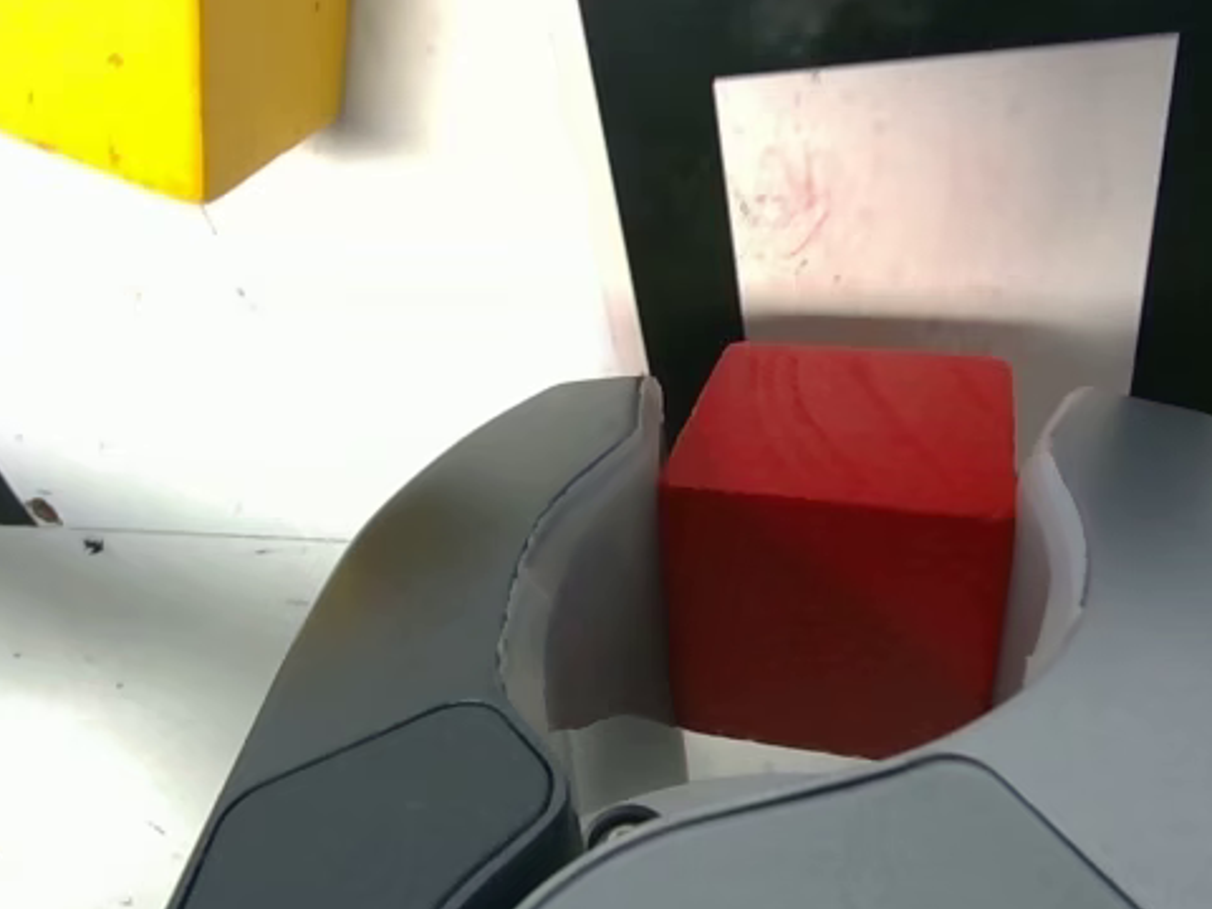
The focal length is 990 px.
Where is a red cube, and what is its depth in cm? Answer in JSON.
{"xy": [842, 534], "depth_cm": 10.9}
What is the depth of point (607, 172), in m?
0.15
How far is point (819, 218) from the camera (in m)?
0.15
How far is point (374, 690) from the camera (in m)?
0.08
